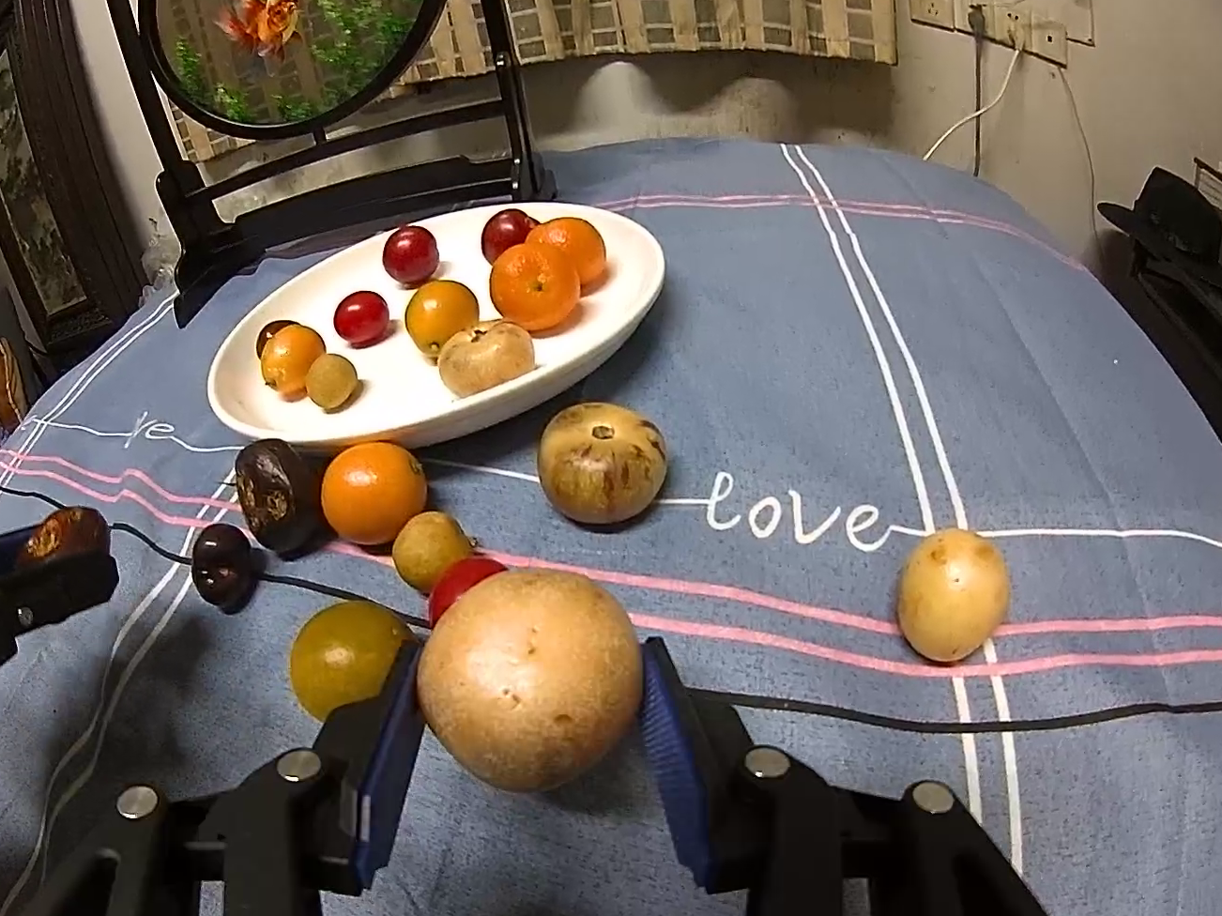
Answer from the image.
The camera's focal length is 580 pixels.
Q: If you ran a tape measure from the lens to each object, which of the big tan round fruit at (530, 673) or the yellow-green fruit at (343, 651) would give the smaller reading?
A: The big tan round fruit.
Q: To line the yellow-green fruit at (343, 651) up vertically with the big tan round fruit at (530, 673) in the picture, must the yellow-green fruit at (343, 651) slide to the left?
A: No.
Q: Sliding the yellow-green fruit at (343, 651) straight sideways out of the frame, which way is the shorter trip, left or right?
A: Left.
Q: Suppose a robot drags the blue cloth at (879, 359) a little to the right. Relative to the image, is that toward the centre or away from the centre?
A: Away from the centre.
